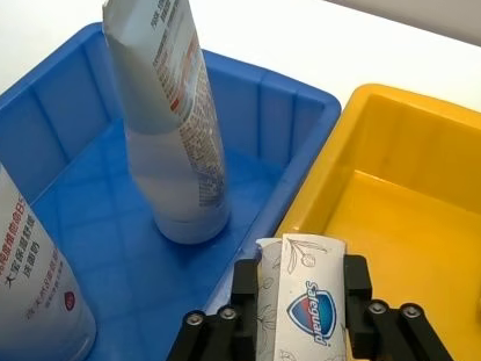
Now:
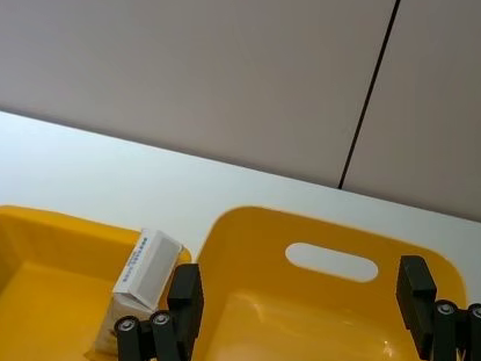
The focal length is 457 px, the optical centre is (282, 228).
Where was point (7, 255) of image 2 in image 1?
[353, 160]
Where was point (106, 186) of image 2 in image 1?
[429, 88]
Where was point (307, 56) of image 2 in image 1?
out of view
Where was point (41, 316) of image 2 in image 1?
[397, 248]
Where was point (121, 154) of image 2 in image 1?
[438, 51]
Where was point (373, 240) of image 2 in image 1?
out of view
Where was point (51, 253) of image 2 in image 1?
[413, 163]
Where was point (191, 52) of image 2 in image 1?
out of view
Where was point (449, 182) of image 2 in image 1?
out of view
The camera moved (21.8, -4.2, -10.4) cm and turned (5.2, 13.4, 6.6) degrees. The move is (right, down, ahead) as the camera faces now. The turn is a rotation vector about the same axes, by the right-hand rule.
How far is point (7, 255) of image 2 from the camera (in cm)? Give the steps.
In image 1: (353, 160)
Lens distortion: small
Without the rotation = (353, 160) rotated by (-5.2, -13.4, -6.6) degrees = (240, 201)
Parallax in x = 240 - 7 = 233 px
Pixels from centre = 240 - 282 = -42 px
Depth = (focal length * move right - pixels from centre * move ahead) / parallax = (457 * 21.8 - (-42) * (-10.4)) / 233 = (9962.6 - 436.8) / 233 = 9525.8 / 233 = 40.9 cm
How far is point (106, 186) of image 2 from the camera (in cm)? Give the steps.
In image 1: (429, 88)
Lens distortion: small
Without the rotation = (429, 88) rotated by (-5.2, -13.4, -6.6) degrees = (302, 128)
Parallax in x = 302 - 106 = 196 px
Pixels from centre = 302 - 282 = 20 px
Depth = (focal length * move right - pixels from centre * move ahead) / parallax = (457 * 21.8 - 20 * (-10.4)) / 196 = (9962.6 - (-208)) / 196 = 10170.6 / 196 = 51.9 cm
